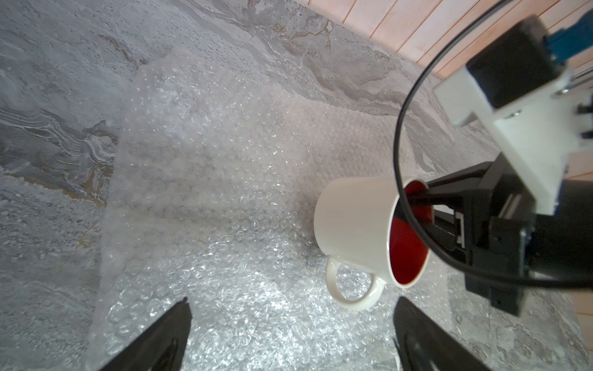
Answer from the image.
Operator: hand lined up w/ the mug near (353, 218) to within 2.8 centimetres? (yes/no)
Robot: no
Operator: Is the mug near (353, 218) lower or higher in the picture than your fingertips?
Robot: higher
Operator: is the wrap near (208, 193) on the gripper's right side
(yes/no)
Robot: no
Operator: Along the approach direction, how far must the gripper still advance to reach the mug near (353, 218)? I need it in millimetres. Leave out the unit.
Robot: 76
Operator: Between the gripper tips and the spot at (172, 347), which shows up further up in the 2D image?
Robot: the gripper tips
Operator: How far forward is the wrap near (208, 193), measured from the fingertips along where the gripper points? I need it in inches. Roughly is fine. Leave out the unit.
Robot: 5
